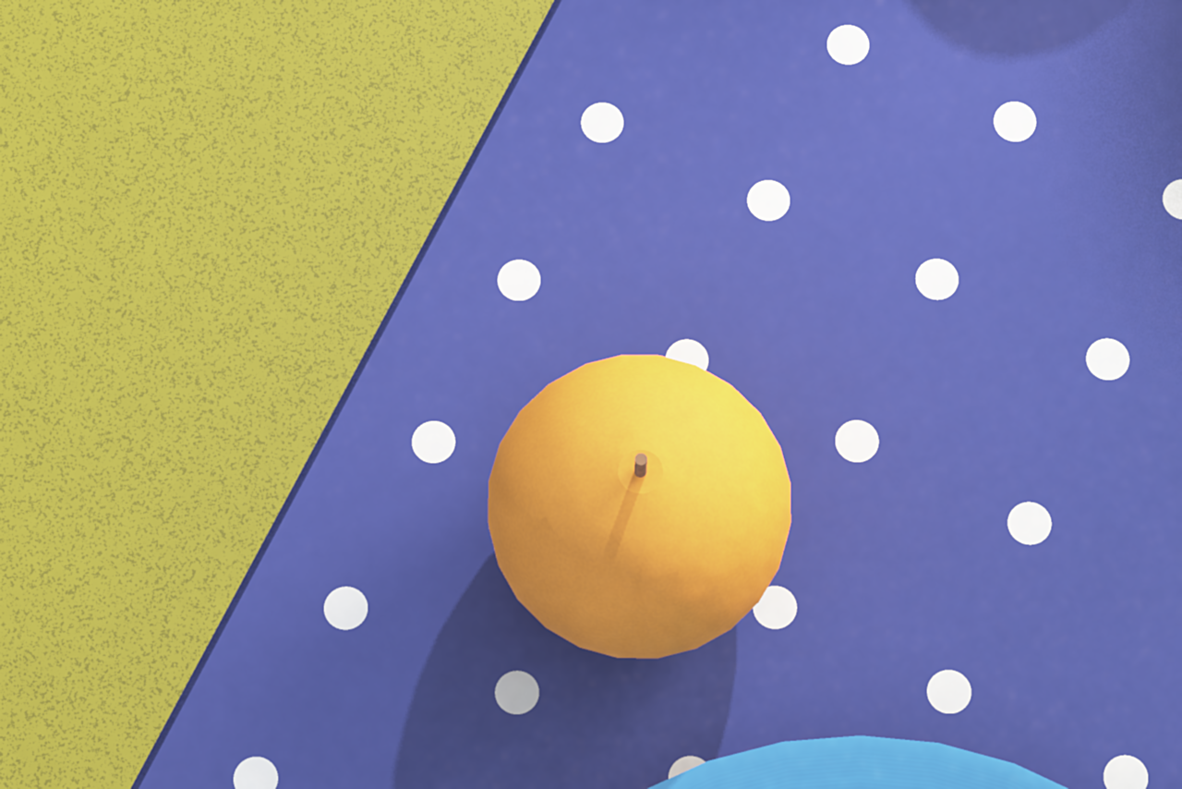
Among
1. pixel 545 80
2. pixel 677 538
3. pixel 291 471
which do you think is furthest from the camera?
pixel 291 471

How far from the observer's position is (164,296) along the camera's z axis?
1.670 m

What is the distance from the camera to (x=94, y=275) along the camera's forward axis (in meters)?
1.673

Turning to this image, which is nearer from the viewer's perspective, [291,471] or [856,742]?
[856,742]

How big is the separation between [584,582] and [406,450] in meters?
0.075

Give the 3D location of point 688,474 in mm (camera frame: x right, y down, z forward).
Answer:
(20, 16, 694)

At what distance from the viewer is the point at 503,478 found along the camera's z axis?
709mm

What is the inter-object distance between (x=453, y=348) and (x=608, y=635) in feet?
0.293

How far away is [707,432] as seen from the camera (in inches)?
27.52

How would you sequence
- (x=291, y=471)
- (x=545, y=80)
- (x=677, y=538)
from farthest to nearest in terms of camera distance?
(x=291, y=471), (x=545, y=80), (x=677, y=538)

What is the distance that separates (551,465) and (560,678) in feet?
0.210

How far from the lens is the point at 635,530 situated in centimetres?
69.2

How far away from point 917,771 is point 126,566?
95.9 cm

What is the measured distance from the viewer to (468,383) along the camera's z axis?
76.0cm

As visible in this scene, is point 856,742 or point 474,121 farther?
point 474,121

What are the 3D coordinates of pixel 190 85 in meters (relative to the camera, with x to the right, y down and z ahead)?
(-0.198, -0.153, 1.699)

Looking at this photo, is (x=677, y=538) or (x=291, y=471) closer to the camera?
(x=677, y=538)

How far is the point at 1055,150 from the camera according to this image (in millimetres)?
774

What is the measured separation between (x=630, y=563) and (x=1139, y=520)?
0.414ft

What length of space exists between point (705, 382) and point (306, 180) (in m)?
0.995

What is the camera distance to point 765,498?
703mm

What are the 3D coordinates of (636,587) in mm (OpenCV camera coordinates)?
(9, 39, 694)

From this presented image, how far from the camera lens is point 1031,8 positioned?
30.82 inches
